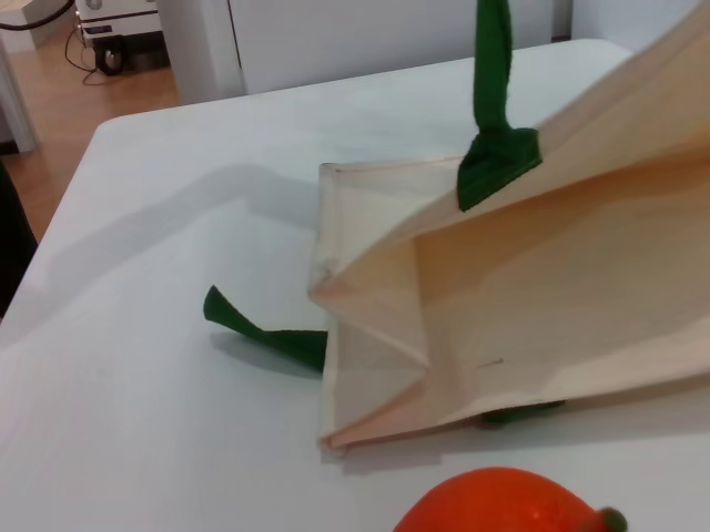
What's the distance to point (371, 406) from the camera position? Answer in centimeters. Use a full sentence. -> Point (371, 406) appears at a camera distance of 33.0 centimeters.
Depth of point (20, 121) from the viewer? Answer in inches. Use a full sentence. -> From the viewpoint of this photo, point (20, 121) is 104.6 inches away.
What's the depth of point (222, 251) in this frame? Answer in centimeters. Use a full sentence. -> Point (222, 251) sits 48.0 centimeters from the camera.
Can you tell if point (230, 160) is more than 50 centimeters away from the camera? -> Yes
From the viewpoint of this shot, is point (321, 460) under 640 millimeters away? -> Yes
